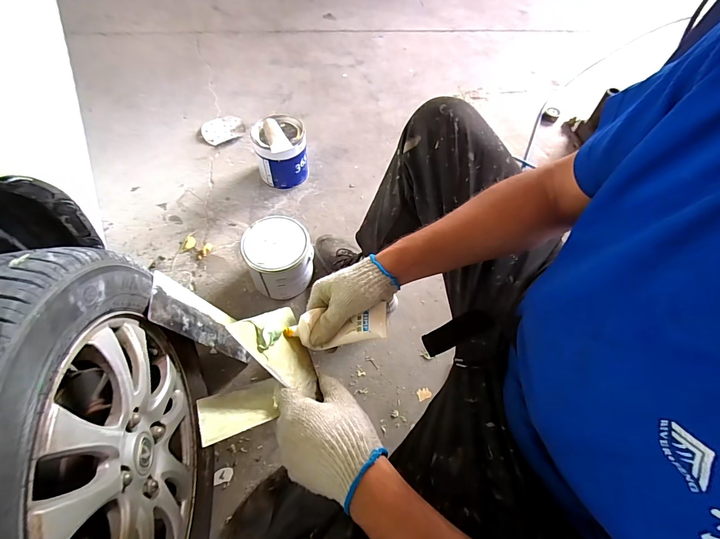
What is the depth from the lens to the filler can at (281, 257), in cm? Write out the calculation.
Opposite edges: (277, 215), (277, 300)
True size parallel to the image plane: about 20.9 cm
Size in pixels = 300 - 215 = 85 px
Focal length: about 340 px
Distance = focal length * true size / size in pixels = 340 * 20.9 / 85 = 83.6 cm
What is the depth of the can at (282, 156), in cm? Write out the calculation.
Opposite edges: (281, 114), (281, 189)
True size parallel to the image plane: about 22.4 cm
Size in pixels = 189 - 114 = 75 px
Distance = focal length * true size / size in pixels = 340 * 22.4 / 75 = 101.5 cm
